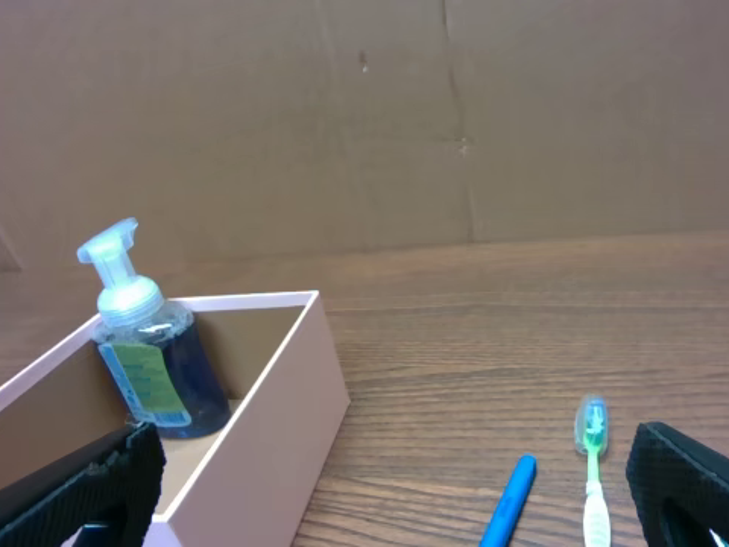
Input: Depth comparison between the spot at pixel [416, 303] and the spot at pixel [694, 327]: which is farther? Use a full sentence.
Output: Comparing the spot at pixel [416, 303] with the spot at pixel [694, 327], the object at greater depth is the spot at pixel [416, 303].
Input: The spot at pixel [473, 76] is less than 10 in from camera, true? True or false?
Output: false
Input: Where along the depth axis is the spot at pixel [571, 204], counting from the camera? Use a full sentence.
Output: The spot at pixel [571, 204] is at a depth of 22.3 in.
Input: In this picture, how far from the camera is the spot at pixel [391, 379]? Use a full sentence.
Output: As far as I can tell, the spot at pixel [391, 379] is 16.4 in from the camera.
Input: Work out how far the spot at pixel [84, 278] is from the camera's viewpoint. Use a full sentence.
Output: Measured from the camera, the spot at pixel [84, 278] is 31.8 in away.
Input: Report the depth value at the spot at pixel [385, 215]. Use a full sentence.
Output: The spot at pixel [385, 215] appears at a camera distance of 25.4 in.
